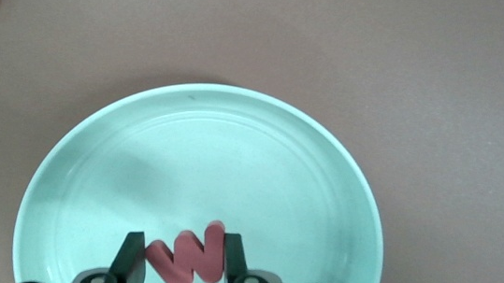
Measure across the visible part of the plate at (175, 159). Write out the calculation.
True span ≈ 17.8 cm
Edges: (31, 182), (375, 203)
Span in the image = √((375 − 31)² + (203 − 182)²) = 345 px
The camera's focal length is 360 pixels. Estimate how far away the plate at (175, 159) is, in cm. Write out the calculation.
Distance from the camera = focal length × true span ÷ span in the image = 360 × 17.8 ÷ 345 = 18.6 cm
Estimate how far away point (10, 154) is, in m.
0.207
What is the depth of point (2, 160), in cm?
20.7
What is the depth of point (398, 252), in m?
0.224
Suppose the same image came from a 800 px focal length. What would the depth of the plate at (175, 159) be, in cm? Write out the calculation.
Distance from the camera = focal length × true span ÷ span in the image = 800 × 17.8 ÷ 345 = 41.3 cm
